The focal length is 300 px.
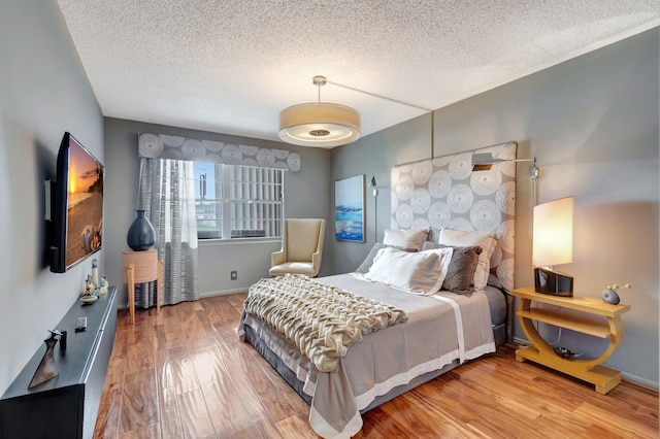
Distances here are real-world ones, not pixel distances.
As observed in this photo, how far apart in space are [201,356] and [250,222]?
2.55 metres

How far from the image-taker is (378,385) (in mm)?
1790

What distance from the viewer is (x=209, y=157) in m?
4.21

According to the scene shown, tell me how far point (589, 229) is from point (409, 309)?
60.5 inches

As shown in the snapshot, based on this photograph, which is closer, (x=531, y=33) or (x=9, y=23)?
(x=9, y=23)

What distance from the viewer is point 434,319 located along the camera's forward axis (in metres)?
2.13

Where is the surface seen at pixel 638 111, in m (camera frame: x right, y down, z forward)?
(2.13, -0.74, 2.08)

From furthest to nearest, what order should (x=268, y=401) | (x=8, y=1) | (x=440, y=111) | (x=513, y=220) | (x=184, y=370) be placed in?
(x=440, y=111) → (x=513, y=220) → (x=184, y=370) → (x=268, y=401) → (x=8, y=1)

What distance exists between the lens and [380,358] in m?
1.82

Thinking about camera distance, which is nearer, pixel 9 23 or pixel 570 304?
pixel 9 23

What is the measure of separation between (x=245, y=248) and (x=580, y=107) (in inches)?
165

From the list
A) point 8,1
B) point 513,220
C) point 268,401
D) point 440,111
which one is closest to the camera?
point 8,1

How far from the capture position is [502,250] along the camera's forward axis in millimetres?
2795

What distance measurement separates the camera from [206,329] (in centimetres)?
311

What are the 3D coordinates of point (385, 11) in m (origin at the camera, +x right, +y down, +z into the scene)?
(0.33, -1.26, 1.83)

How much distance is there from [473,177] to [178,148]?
3605mm

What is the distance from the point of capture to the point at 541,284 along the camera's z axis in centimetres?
233

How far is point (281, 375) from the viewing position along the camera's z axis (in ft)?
7.18

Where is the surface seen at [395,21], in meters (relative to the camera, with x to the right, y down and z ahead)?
(0.42, -1.26, 1.91)

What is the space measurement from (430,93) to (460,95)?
0.33 m

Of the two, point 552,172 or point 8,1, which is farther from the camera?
point 552,172

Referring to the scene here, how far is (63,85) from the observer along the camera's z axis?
6.31 feet

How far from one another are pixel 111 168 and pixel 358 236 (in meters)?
3.37
